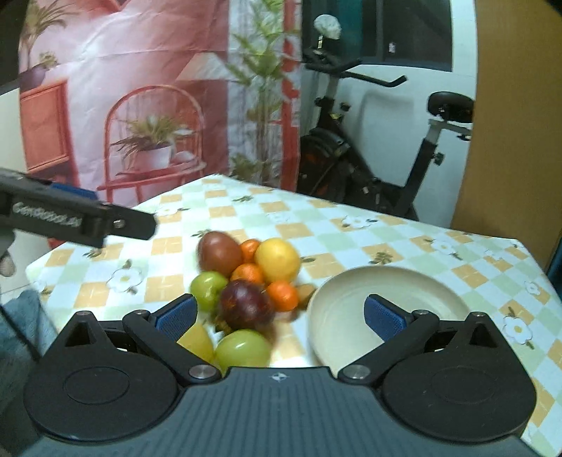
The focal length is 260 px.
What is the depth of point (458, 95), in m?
0.626
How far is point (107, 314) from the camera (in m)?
0.258
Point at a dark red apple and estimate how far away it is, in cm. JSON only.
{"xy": [245, 304], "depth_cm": 22.4}
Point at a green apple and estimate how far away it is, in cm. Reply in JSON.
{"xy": [207, 290], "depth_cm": 26.2}
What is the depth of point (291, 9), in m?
0.918
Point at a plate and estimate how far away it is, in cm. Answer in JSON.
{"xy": [351, 338], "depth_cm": 24.5}
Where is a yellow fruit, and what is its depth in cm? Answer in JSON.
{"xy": [198, 342], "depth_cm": 19.5}
